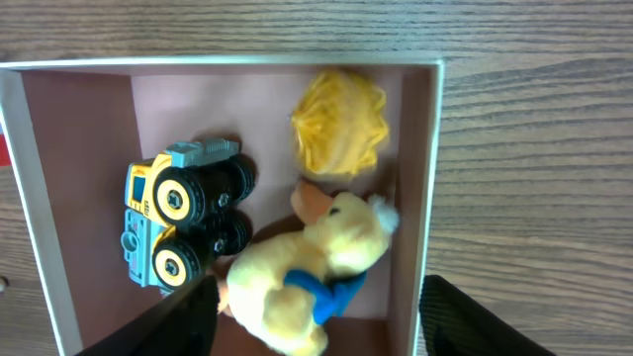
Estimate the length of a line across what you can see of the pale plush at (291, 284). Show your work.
Physical span ~ 10.1 cm
Edges: (259, 338), (349, 192)
Apparent span = sqrt((349 - 259)**2 + (338 - 192)**2) = 172 px
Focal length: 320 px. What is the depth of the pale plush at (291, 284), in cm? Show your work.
Depth = focal length * physical span / apparent span = 320 * 10.1 / 172 = 18.8 cm
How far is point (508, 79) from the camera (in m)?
0.201
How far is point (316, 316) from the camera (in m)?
0.181
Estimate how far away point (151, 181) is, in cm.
18.2
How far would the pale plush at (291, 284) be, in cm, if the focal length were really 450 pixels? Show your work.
Depth = focal length * physical span / apparent span = 450 * 10.1 / 172 = 26.4 cm
